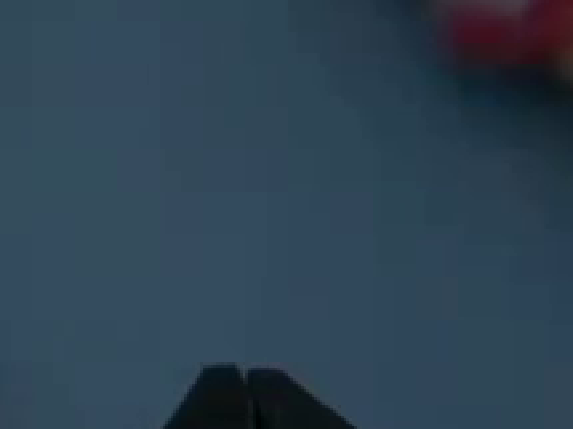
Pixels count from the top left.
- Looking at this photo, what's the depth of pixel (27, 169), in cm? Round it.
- Roughly 47 centimetres from the viewpoint.
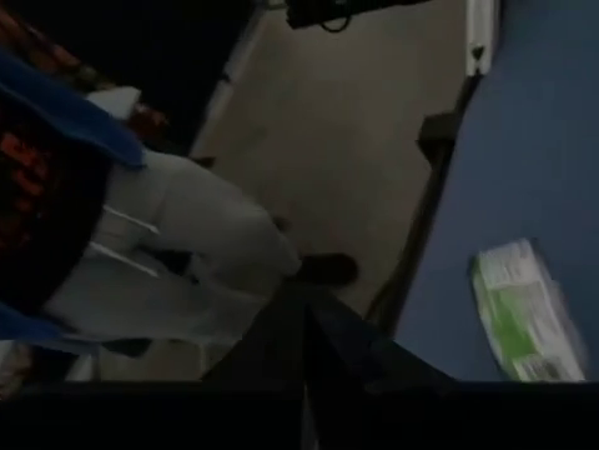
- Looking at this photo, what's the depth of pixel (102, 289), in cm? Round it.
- Roughly 64 centimetres from the viewpoint.
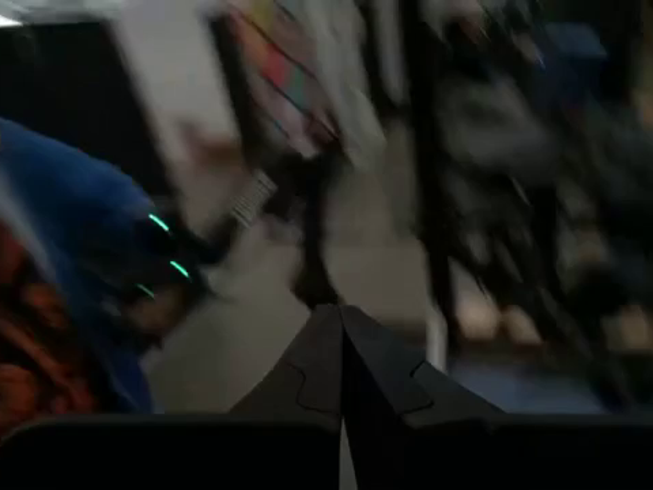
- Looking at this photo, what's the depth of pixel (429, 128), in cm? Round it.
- Roughly 63 centimetres from the viewpoint.
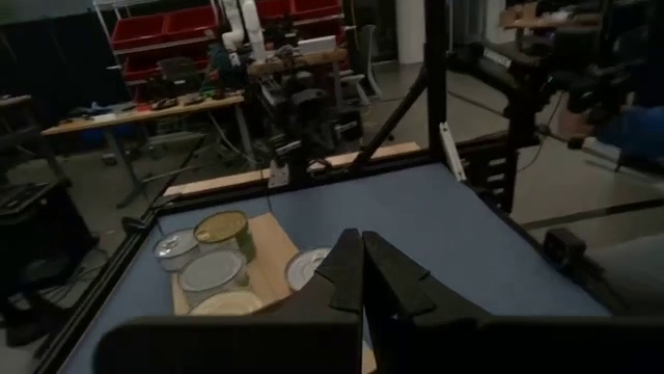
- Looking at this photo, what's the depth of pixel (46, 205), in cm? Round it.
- Roughly 204 centimetres from the viewpoint.
